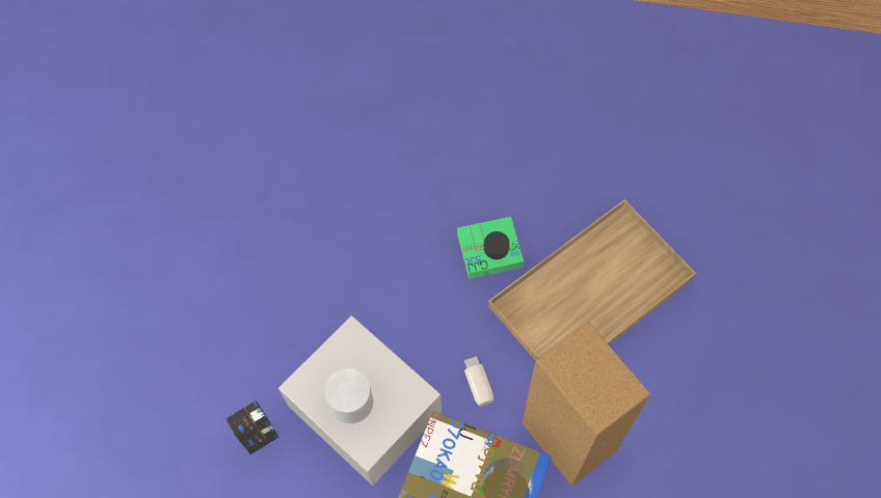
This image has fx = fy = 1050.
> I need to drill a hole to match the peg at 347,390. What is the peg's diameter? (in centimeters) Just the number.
4.4
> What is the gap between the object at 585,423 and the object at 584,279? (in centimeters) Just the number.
1.0
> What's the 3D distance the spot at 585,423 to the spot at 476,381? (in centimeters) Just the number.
23.4
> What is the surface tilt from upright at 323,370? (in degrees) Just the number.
90
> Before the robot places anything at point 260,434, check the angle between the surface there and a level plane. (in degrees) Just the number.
90
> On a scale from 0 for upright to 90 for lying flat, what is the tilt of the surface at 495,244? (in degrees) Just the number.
90
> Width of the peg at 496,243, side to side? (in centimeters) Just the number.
2.9
